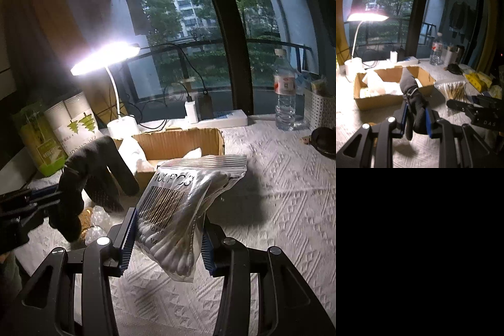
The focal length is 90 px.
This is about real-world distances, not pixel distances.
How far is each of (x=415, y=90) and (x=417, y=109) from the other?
0.086 ft

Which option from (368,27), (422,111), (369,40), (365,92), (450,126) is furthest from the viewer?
(369,40)

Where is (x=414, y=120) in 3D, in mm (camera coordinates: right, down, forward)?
(-7, 48, 108)

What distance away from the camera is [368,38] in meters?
0.41

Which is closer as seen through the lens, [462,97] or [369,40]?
[462,97]

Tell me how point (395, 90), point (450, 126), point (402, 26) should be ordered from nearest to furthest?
point (450, 126), point (395, 90), point (402, 26)

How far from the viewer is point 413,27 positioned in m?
0.49

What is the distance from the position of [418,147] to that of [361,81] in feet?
0.93

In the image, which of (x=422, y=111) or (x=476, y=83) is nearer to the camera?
(x=422, y=111)

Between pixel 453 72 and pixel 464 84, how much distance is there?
35.5cm

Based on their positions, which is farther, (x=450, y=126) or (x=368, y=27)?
(x=368, y=27)

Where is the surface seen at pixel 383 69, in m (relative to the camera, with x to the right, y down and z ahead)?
(-0.134, -0.052, 0.289)

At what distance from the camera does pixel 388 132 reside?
0.06 meters

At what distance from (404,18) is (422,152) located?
0.70 m

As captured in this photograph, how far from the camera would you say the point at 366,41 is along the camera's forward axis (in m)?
0.40

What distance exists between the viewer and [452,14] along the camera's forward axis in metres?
1.18

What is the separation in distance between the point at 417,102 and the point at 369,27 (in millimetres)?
541

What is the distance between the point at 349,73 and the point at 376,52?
0.26 metres

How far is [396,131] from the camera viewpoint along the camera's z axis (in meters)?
0.07

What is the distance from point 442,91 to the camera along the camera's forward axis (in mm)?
183

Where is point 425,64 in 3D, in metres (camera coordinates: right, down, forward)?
(0.034, -0.126, 0.549)

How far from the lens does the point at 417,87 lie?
120 millimetres

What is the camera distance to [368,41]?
421 millimetres
